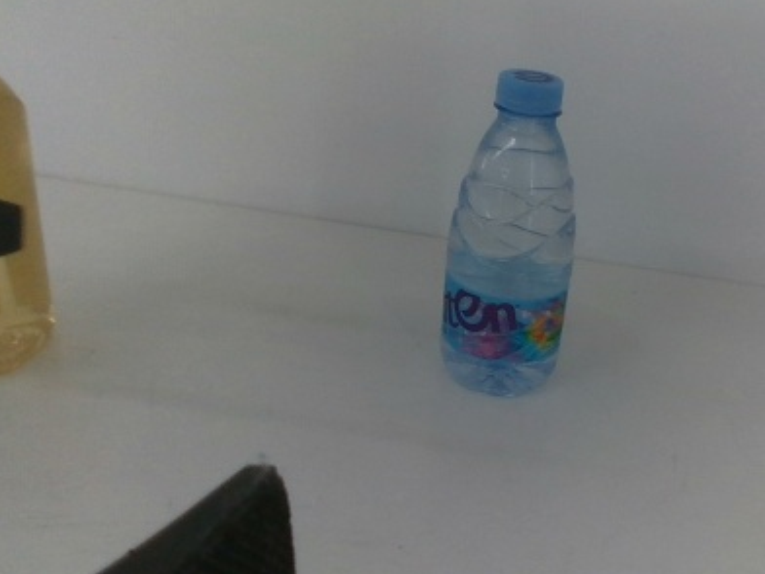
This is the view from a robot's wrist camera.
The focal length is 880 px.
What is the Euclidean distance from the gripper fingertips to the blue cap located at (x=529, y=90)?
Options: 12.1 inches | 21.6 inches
12.1 inches
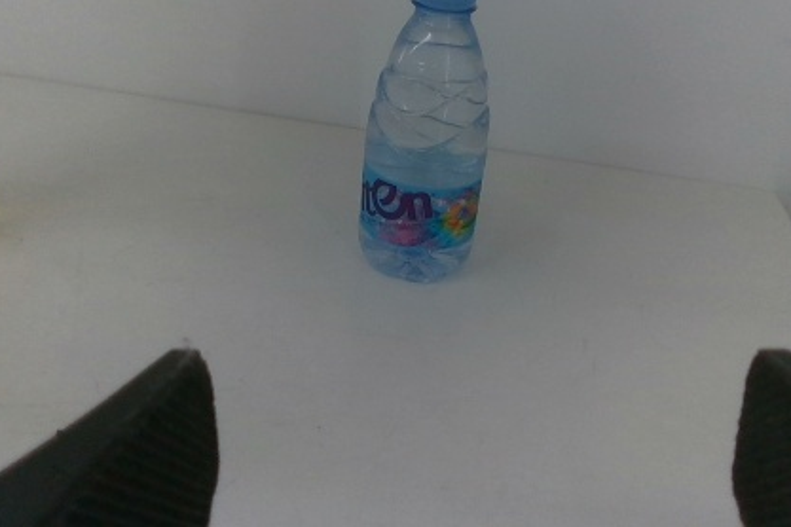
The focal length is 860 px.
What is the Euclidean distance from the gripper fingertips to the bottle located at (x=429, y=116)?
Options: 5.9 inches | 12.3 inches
12.3 inches
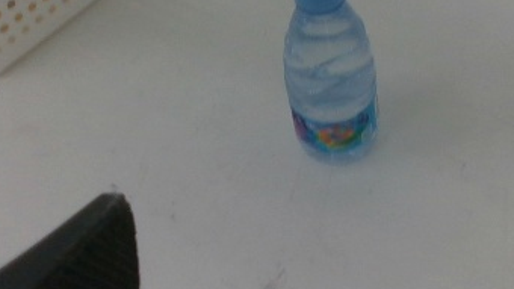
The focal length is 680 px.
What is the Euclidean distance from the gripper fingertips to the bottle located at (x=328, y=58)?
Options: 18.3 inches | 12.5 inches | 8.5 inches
12.5 inches
